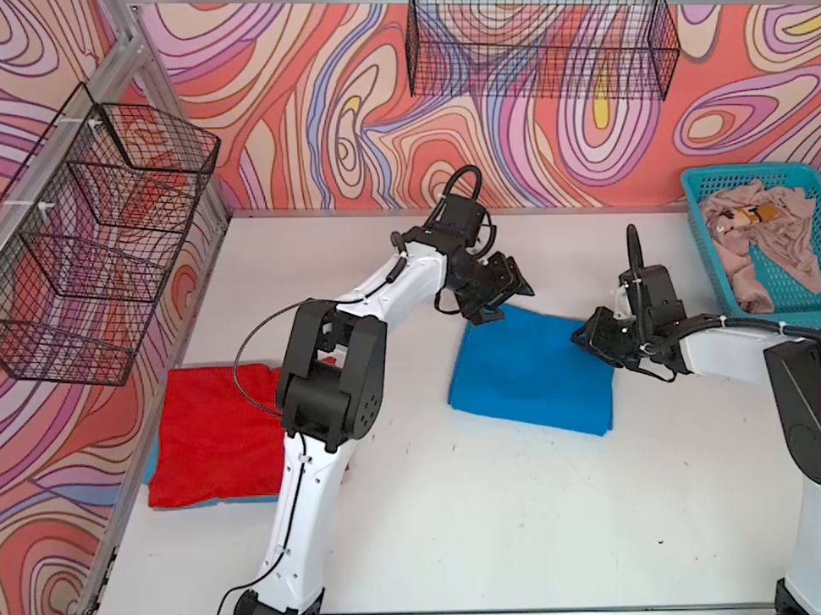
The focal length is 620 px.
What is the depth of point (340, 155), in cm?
118.3
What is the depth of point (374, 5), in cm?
97.7
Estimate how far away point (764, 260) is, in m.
1.174
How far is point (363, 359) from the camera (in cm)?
60.2
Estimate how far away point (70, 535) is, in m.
0.821
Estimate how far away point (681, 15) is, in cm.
99.6
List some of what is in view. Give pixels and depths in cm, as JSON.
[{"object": "beige t shirt", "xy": [779, 222], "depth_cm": 117.8}, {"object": "teal plastic laundry basket", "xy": [782, 248], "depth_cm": 117.5}]
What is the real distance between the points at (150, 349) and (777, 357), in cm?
95.1
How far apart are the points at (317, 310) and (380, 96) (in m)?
0.578
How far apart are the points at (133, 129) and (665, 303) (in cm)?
85.0
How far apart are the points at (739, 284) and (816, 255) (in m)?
0.233
